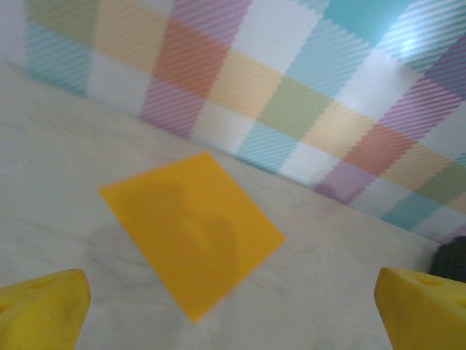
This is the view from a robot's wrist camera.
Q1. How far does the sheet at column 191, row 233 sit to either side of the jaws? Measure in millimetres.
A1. 49 mm left.

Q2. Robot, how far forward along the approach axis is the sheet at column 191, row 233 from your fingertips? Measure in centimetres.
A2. Approx. 22.9 cm.

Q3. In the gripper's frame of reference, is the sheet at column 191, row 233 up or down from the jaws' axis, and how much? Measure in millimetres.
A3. 155 mm down.

